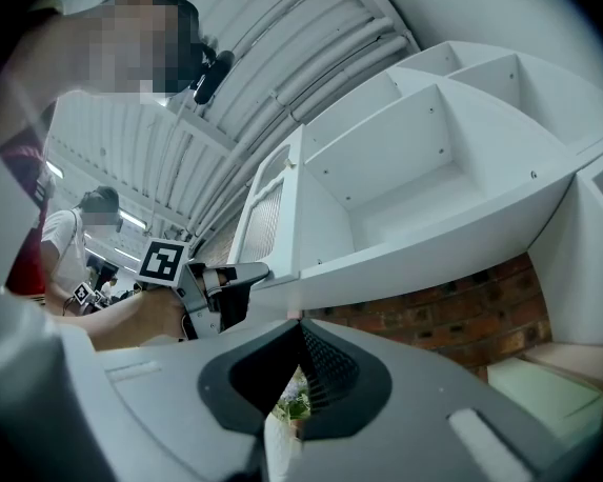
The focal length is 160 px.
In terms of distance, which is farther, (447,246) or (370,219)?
(370,219)

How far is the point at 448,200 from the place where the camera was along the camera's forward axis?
0.323m

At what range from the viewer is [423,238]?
0.147 meters

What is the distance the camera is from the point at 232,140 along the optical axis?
4.969ft

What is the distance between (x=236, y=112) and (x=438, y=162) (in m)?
1.773

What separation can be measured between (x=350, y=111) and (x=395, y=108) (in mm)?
327

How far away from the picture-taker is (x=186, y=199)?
2.243 meters

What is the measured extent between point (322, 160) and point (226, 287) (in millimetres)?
387

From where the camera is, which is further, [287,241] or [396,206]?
[396,206]

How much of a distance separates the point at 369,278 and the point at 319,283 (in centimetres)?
8.4

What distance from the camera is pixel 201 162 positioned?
1725 mm

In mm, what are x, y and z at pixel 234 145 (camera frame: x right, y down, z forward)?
(-738, -1045, 1523)

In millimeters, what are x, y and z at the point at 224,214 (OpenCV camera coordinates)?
(-1041, -366, 2024)

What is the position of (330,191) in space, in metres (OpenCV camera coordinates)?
(0.094, -0.160, 0.491)

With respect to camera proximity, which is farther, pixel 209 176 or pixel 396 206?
pixel 209 176

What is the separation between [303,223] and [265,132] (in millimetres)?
1348

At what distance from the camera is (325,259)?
330 millimetres

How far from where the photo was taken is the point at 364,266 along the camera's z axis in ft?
0.665

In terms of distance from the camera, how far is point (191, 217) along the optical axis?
261.1cm

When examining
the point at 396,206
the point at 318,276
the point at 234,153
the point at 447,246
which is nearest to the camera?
the point at 447,246

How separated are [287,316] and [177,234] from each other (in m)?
3.468

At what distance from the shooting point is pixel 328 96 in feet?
2.963

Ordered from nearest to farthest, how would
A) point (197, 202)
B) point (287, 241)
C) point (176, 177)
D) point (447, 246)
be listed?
1. point (447, 246)
2. point (287, 241)
3. point (176, 177)
4. point (197, 202)
